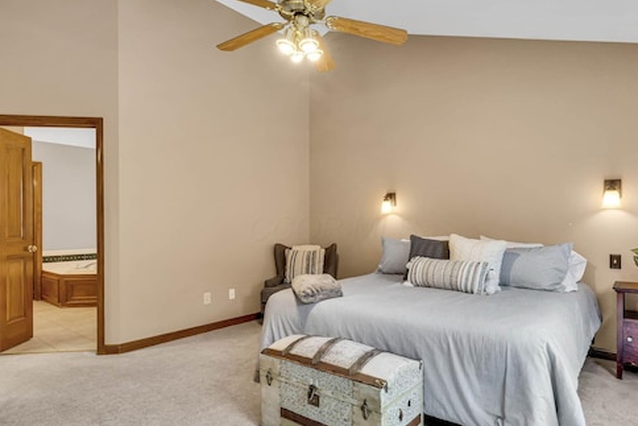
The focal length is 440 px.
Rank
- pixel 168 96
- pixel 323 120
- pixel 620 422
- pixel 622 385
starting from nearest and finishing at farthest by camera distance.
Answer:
pixel 620 422 < pixel 622 385 < pixel 168 96 < pixel 323 120

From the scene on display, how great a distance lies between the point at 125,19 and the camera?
3.87m

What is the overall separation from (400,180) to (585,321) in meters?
2.29

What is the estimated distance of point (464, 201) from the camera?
14.0 ft

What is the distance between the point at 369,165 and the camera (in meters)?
4.95

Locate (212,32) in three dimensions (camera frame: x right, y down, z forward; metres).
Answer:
(-1.06, -1.81, 4.52)

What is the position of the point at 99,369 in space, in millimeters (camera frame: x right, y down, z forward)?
(-1695, 1216, 3428)

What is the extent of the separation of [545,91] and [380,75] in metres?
1.71

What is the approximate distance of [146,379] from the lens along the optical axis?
10.6 ft

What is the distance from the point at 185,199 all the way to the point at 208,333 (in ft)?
4.46

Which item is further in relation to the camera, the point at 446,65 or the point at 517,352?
the point at 446,65

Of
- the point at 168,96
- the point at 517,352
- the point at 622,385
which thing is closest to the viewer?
the point at 517,352

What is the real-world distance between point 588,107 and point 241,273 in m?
3.68

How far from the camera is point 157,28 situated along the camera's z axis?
4.09m

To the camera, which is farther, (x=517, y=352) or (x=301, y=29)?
(x=301, y=29)

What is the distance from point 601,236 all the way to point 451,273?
4.74ft

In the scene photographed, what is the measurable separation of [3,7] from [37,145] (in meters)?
4.55

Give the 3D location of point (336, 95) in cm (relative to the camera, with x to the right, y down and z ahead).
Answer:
(22, -139, 526)

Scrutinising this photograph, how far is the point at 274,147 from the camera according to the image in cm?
517

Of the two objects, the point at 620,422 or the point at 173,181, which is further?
the point at 173,181

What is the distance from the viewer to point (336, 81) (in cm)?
525

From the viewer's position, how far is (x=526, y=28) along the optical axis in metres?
3.56

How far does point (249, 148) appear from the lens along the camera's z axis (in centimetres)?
492
